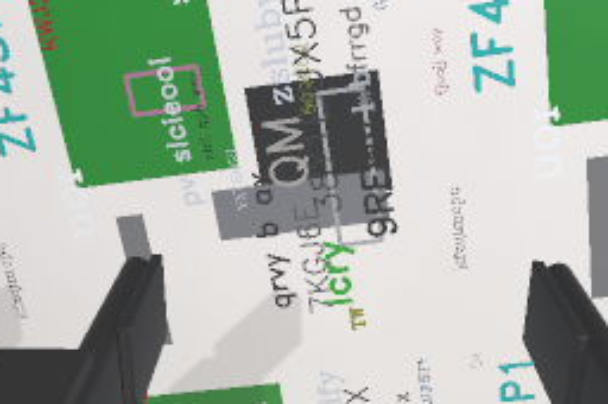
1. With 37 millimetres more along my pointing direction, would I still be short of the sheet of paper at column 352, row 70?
yes
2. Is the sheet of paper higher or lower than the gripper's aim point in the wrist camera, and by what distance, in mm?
up: 26 millimetres
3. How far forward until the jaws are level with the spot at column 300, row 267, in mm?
88 millimetres
